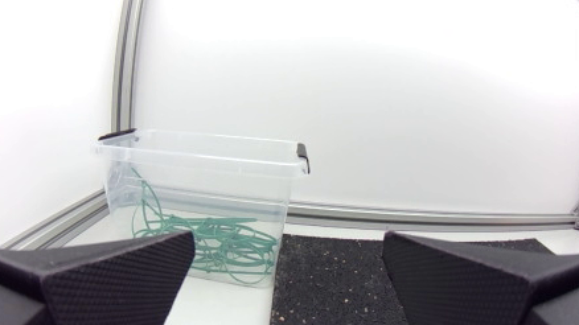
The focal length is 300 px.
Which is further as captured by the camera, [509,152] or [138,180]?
[509,152]

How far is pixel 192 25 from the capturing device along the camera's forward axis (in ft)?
1.884

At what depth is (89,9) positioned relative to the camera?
1.348 feet

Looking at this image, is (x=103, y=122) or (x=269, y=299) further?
(x=103, y=122)

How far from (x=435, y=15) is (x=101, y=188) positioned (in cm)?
82.4

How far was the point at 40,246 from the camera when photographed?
1.037 ft

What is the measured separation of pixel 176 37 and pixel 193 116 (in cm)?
18.2

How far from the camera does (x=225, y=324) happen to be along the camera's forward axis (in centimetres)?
29.4

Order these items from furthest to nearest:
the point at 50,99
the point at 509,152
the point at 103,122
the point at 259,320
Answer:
the point at 509,152 → the point at 103,122 → the point at 50,99 → the point at 259,320

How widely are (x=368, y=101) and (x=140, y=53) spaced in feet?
1.687

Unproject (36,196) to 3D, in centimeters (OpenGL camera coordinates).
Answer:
(-40.0, -5.5, -34.7)

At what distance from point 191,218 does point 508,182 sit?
745 mm

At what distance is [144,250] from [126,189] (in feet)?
1.057

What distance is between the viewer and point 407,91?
59.4 centimetres

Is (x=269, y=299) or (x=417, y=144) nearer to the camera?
(x=269, y=299)

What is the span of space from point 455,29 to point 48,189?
871 millimetres

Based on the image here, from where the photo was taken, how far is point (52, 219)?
0.369m

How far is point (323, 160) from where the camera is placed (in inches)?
24.76

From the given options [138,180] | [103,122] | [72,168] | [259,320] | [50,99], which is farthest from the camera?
[103,122]

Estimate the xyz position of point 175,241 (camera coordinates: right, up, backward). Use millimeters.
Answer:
(-36, -25, -88)

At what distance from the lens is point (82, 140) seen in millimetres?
472

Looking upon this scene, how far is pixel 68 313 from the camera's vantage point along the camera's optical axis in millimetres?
42

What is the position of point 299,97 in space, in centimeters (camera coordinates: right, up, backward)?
(2.0, 13.4, -60.3)
